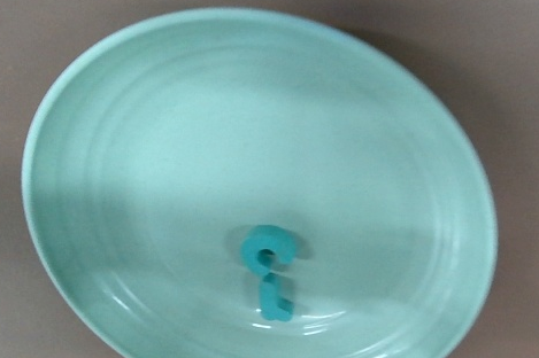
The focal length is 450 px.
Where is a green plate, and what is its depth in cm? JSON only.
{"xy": [138, 116], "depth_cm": 18.1}
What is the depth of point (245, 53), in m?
0.163
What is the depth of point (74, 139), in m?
0.179
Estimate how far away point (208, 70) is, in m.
0.169
